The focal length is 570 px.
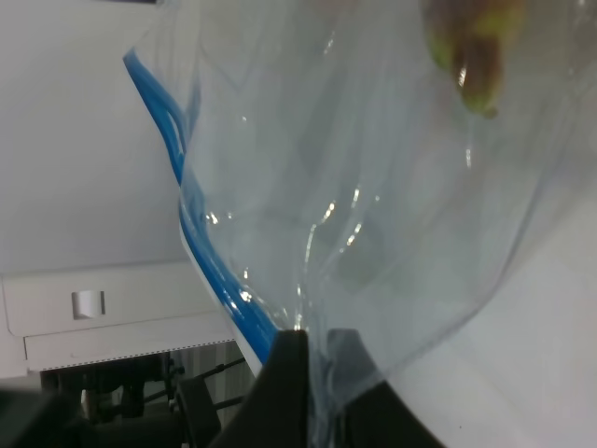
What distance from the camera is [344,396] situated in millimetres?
90

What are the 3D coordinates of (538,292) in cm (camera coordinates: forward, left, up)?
(20.7, -8.6, -2.4)

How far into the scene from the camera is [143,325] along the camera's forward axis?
50.74 inches

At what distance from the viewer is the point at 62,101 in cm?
81.2

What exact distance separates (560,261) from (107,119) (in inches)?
30.37

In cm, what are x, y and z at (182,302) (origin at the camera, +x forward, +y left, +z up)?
(127.7, 26.5, -17.5)

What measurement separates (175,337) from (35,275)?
0.34 m

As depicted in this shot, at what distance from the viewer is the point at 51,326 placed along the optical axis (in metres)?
1.24

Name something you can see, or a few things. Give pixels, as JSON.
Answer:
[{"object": "blue zipper strip", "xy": [214, 271]}]

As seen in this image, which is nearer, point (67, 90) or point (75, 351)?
point (67, 90)

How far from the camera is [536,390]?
21.3cm

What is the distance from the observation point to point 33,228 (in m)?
0.97

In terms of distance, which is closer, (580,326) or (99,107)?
(580,326)

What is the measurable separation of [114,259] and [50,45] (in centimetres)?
43.1

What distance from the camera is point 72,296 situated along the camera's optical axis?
119.3 cm

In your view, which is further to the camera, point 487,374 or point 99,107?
point 99,107

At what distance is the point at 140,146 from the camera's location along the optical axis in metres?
0.89

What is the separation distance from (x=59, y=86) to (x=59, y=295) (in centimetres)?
54.4
